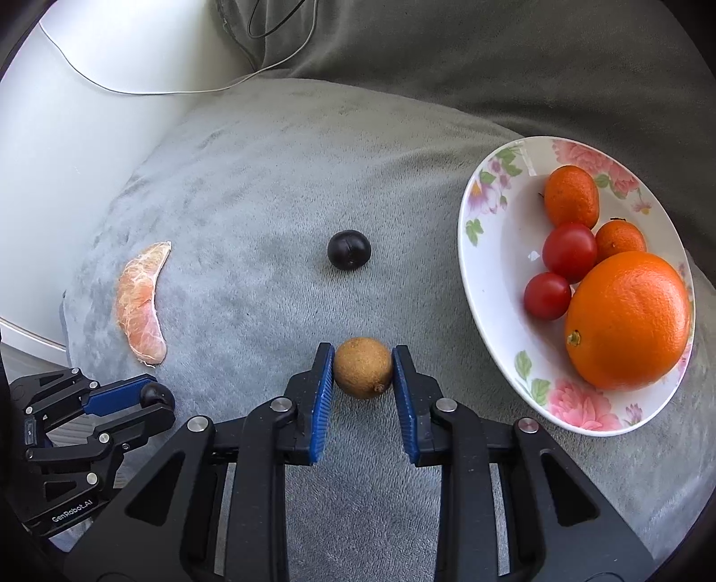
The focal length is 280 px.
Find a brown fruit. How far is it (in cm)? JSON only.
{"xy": [361, 362], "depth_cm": 11.1}
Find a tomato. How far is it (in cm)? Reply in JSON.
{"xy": [570, 245], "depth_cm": 10.6}
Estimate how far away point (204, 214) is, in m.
0.203
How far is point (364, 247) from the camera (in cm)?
14.6
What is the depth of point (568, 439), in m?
0.094
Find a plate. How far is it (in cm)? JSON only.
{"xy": [503, 227], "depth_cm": 13.1}
